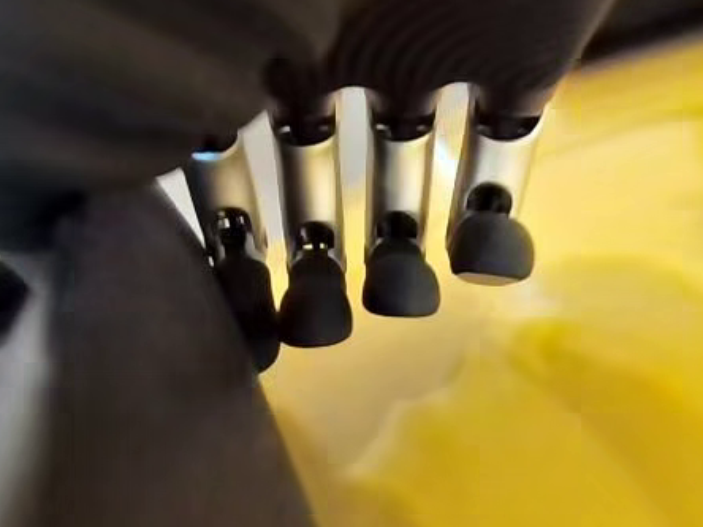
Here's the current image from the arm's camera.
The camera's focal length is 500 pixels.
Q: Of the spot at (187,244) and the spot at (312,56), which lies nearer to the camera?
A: The spot at (312,56).
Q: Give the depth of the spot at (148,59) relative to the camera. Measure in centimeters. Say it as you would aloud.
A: Six centimetres.
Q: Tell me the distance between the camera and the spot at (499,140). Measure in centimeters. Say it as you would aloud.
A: Ten centimetres.
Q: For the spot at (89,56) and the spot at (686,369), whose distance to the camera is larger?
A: The spot at (686,369).
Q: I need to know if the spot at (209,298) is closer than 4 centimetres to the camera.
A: No.
